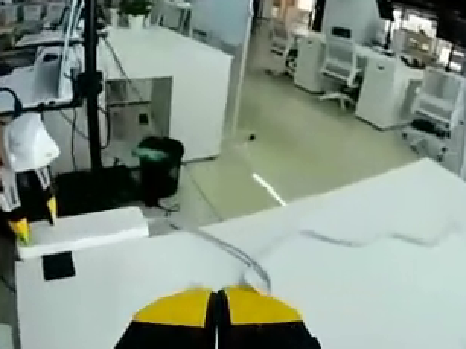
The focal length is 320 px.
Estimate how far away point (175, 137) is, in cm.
209.5
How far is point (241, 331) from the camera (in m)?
0.08
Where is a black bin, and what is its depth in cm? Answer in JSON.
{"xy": [159, 153], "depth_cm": 169.2}
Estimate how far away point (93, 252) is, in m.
0.46
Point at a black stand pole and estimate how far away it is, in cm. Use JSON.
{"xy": [93, 81], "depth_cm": 81.6}
